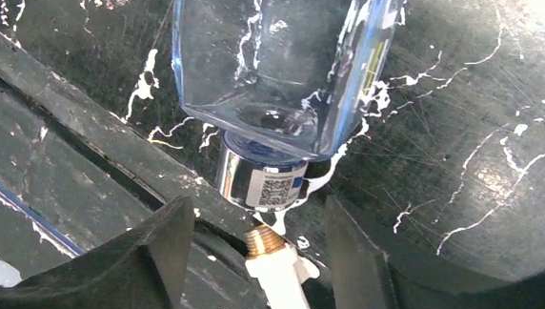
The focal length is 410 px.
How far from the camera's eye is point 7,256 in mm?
280

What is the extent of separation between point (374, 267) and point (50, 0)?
0.673 feet

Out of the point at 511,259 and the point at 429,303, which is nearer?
the point at 429,303

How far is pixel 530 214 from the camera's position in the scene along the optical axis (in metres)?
0.167

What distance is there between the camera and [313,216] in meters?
0.198

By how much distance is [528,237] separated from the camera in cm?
17.0

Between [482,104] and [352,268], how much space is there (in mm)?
94

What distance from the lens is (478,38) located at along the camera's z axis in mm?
152

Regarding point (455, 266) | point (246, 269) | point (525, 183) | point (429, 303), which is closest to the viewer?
point (429, 303)

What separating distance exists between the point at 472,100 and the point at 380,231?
0.274 ft

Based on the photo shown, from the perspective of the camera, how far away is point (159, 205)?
0.762ft

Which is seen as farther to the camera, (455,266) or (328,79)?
(328,79)

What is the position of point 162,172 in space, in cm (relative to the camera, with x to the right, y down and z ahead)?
(-6.0, 1.0, 22.3)

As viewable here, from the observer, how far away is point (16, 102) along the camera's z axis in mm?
241

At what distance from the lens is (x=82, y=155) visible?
237mm

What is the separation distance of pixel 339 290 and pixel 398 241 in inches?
1.25

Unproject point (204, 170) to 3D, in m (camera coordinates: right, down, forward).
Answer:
(-0.034, 0.008, 0.209)

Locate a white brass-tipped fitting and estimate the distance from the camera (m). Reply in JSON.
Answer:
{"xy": [290, 298], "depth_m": 0.210}
